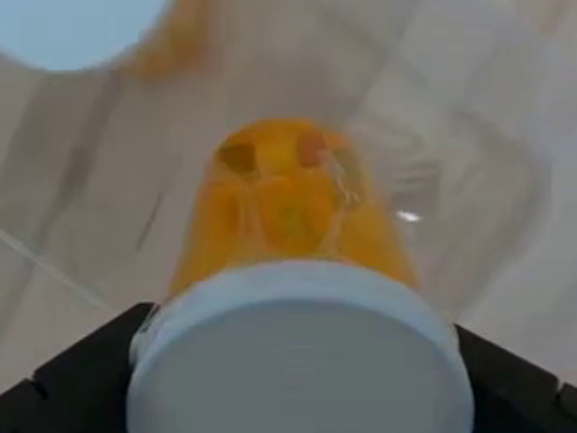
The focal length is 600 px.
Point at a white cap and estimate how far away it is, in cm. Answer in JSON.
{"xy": [302, 393], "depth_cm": 7.5}
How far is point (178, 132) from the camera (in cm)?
17.7
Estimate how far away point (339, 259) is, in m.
0.08
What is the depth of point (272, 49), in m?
0.17
